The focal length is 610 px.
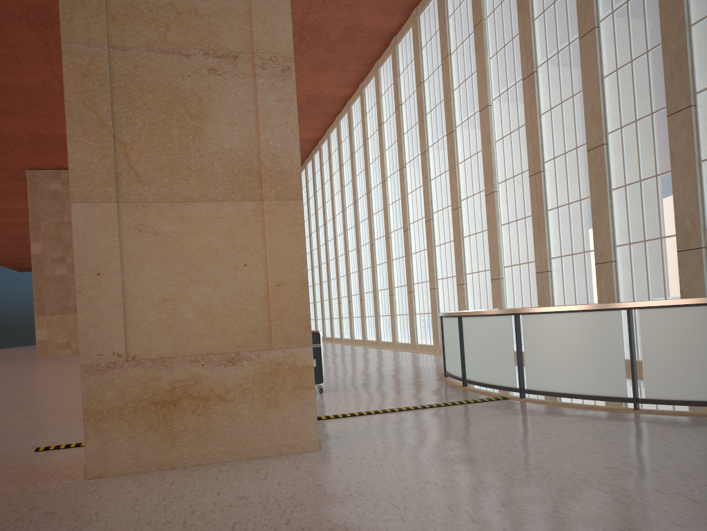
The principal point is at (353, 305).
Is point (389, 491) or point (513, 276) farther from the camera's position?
point (513, 276)

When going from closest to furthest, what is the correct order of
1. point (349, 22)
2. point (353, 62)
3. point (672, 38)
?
point (672, 38) < point (349, 22) < point (353, 62)

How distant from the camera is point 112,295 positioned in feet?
25.9

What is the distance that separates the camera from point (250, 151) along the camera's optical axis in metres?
8.48

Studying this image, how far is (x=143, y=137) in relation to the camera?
811 centimetres

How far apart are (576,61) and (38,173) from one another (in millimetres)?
52469

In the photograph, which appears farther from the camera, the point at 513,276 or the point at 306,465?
the point at 513,276

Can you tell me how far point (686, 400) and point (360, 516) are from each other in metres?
6.33

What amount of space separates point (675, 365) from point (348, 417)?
5.46 m

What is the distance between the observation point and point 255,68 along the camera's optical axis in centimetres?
852

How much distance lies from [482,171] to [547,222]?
17.7ft

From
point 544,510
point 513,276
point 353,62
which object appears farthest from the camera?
point 353,62

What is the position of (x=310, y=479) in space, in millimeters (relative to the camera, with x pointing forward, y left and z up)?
(7037, 497, -2000)

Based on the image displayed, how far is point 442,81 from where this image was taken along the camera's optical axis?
95.3 feet

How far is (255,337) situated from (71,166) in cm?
323

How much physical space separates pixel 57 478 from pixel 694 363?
9249mm

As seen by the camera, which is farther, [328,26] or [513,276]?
[328,26]

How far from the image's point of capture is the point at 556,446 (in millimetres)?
7827

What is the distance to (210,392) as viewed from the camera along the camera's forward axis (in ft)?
26.9

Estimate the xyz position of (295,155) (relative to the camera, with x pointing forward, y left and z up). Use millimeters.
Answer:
(8612, 813, 2117)

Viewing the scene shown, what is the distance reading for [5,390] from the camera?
21.9 metres

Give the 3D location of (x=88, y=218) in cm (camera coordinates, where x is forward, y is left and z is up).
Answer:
(787, 341, 112)

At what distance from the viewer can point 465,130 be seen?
2701 cm
